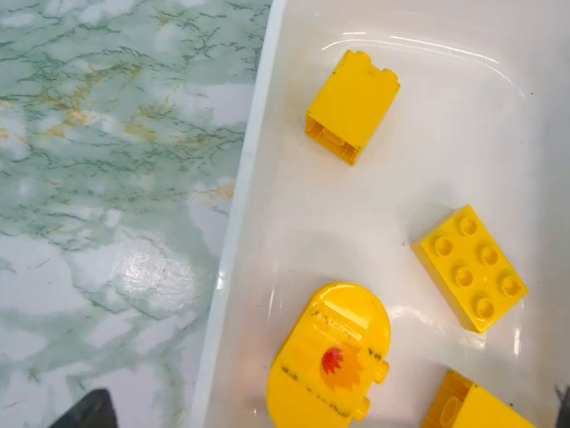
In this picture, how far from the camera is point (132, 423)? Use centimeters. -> Around 23.1 centimeters
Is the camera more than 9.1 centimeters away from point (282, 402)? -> Yes
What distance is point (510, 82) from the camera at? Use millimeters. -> Around 241 millimeters
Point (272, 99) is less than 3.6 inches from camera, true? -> No
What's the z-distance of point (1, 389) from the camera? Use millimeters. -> Around 234 millimeters
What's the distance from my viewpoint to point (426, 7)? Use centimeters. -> Around 22.1 centimeters
